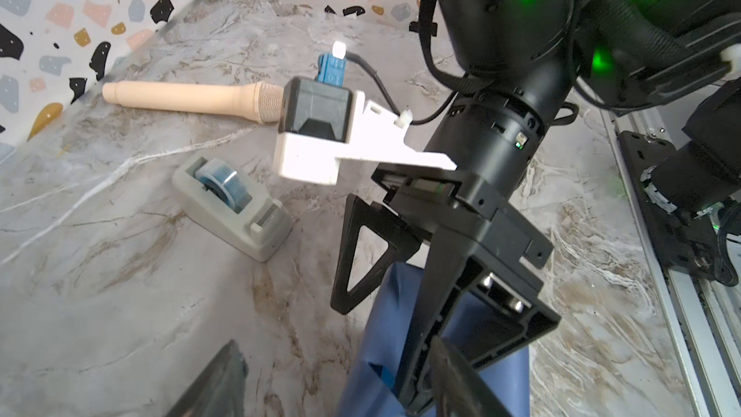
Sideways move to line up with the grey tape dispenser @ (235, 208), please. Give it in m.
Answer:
Left by 0.096 m.
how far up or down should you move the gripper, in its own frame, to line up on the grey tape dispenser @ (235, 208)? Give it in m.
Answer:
Down by 0.071 m.
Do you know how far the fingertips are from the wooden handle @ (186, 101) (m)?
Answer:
Approx. 0.393 m.
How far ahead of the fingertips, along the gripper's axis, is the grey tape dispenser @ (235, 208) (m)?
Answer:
Approx. 0.201 m.
